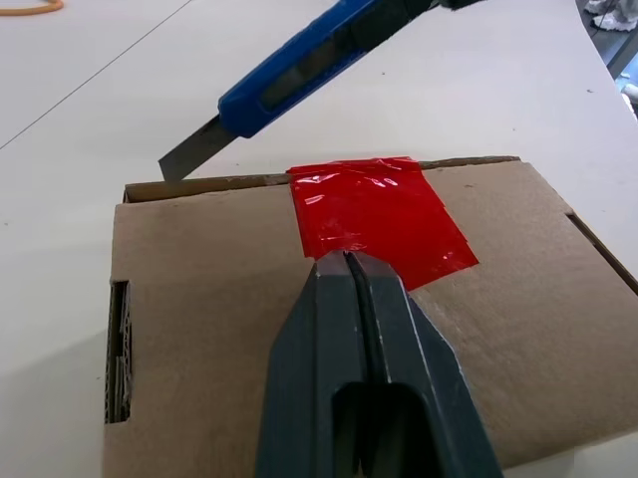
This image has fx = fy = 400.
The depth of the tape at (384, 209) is 5 in.
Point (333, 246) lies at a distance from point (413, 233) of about 1 in.
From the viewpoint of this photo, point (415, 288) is 4 in away.
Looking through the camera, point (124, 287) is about 4 in away.
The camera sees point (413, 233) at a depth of 5 in.
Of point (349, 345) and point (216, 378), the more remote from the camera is point (216, 378).
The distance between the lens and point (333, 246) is 5 in.
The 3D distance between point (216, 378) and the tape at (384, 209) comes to 3 in.
